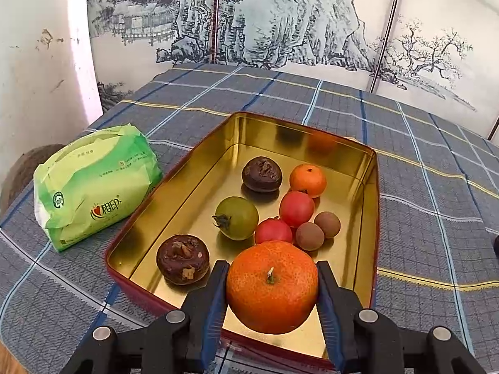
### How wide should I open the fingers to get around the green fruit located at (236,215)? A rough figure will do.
about 37 mm

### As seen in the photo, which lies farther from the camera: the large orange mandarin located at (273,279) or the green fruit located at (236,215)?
the green fruit

